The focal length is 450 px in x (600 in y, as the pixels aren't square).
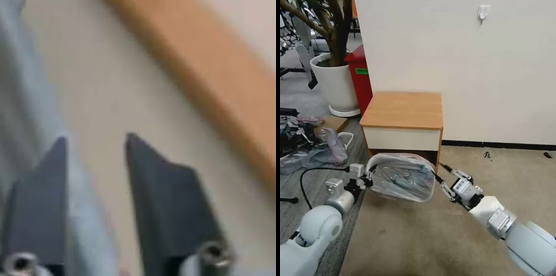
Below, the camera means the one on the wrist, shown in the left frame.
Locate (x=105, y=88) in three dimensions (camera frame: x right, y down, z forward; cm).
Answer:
(-3.7, -4.1, 49.8)

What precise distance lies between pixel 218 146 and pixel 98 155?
0.458ft

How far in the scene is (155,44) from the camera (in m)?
0.459

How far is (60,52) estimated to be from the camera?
0.530 metres

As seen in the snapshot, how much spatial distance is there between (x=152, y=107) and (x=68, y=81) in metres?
0.114

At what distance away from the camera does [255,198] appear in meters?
0.417

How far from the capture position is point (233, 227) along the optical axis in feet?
1.413

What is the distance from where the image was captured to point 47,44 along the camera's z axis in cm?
54.0

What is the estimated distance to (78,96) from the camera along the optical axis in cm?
51.9

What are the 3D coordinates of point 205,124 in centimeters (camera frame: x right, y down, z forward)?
(6.1, -1.0, 43.8)

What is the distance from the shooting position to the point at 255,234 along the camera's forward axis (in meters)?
0.420

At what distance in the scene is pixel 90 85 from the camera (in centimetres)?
50.8

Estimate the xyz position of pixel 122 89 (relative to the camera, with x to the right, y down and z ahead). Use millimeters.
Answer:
(-18, -39, 486)

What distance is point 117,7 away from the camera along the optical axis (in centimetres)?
48.3
